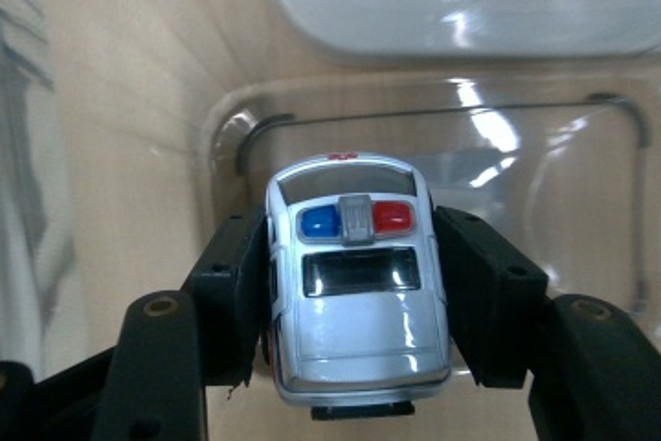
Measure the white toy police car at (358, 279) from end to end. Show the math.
True size ≈ 5.9 cm
Endpoints: (355, 155), (361, 404)
Size in the image = √((361 − 355)² + (404 − 155)²) = 249 px
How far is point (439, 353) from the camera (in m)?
0.079
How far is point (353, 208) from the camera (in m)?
0.088
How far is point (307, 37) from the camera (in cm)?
15.6
